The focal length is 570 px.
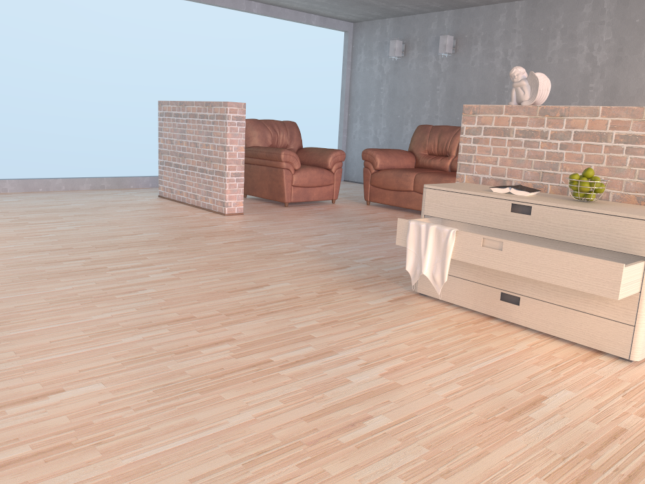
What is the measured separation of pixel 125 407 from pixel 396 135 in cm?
725

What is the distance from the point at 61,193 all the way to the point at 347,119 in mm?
4625

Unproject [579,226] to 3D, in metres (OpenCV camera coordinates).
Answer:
(1.10, -0.07, 2.46)

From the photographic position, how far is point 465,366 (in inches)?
88.6

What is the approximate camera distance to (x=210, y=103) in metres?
5.46

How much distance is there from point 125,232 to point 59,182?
2617 mm

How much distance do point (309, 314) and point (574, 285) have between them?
1181mm

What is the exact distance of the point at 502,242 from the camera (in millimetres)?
2524

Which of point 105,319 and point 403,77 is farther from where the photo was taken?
point 403,77

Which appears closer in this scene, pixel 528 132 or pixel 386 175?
pixel 528 132

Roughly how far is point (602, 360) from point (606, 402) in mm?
416

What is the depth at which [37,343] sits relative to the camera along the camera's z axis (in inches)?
88.4

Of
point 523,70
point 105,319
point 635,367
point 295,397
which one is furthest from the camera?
point 523,70

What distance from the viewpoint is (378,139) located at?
8796 millimetres

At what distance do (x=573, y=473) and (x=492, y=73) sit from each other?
6.47m

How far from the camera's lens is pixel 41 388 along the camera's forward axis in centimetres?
189

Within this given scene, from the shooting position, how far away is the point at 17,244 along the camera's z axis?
3851 millimetres

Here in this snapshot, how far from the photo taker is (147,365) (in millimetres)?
2103

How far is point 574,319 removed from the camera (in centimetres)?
252

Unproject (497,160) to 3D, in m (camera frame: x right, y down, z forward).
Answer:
(0.99, -0.46, 3.23)

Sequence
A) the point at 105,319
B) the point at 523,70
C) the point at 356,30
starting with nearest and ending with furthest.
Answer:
the point at 105,319, the point at 523,70, the point at 356,30

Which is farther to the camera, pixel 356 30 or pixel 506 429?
pixel 356 30

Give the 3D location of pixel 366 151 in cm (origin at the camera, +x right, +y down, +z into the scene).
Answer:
(51, -105, 661)
